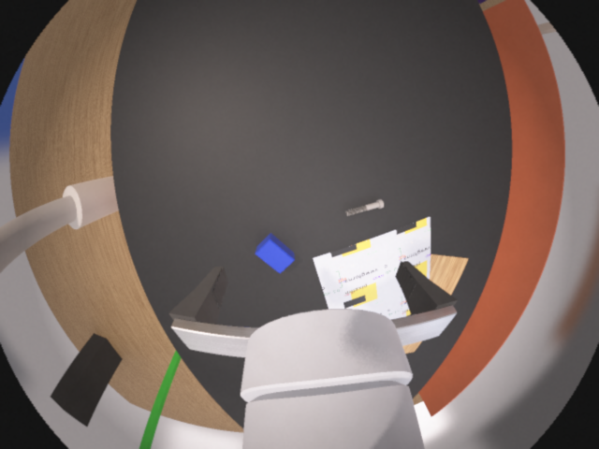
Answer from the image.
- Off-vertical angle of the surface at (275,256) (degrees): 90
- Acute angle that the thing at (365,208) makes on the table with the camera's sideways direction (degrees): 15
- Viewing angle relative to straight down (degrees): 18
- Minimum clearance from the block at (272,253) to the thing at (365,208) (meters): 0.09
